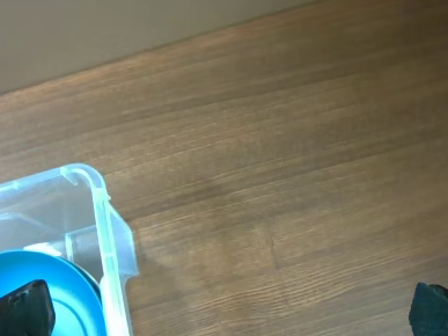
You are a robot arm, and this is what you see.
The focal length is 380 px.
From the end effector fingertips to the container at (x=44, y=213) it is 13.2 inches.
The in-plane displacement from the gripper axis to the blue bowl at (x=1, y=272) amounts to 9.4 inches left and 7.2 inches down.
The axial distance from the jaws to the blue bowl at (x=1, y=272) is 8.6 inches.
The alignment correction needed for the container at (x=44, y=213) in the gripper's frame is 7.7 inches left and 5.1 inches down.
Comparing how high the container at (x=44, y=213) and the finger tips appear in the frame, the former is higher.
